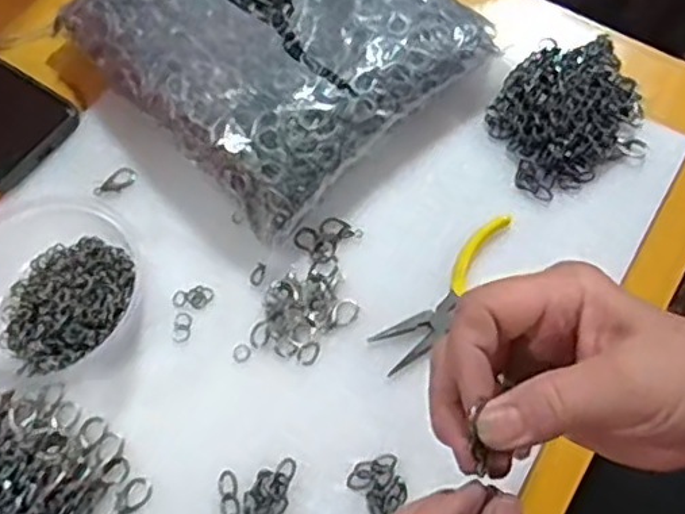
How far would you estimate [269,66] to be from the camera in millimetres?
509

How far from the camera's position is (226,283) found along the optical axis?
0.496m

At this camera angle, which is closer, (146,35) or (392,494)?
(392,494)

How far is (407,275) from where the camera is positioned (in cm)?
48.7

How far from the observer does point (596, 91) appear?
506 millimetres

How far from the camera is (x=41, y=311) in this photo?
48.8 cm

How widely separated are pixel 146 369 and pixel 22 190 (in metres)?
0.164

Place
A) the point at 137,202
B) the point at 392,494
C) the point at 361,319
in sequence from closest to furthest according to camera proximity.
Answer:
the point at 392,494
the point at 361,319
the point at 137,202

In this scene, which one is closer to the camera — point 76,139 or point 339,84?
point 339,84

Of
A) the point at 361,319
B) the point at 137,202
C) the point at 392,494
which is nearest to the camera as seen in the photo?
the point at 392,494

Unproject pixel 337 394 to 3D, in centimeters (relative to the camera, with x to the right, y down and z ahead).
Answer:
(-0.2, 8.1, 46.1)

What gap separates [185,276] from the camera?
49.9cm

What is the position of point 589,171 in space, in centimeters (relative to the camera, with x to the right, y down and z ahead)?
(16.9, -5.9, 50.1)

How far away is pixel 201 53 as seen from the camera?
0.525m

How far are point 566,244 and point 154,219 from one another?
275 millimetres

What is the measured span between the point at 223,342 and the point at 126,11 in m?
0.249

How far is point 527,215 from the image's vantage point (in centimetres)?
49.7

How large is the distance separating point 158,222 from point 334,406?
172mm

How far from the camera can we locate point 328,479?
44.3 cm

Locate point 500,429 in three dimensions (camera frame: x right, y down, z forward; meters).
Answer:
(0.059, 0.063, 0.281)

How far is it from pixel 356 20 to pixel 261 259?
0.173m

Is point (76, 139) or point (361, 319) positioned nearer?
point (361, 319)

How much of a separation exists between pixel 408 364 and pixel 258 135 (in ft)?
0.551
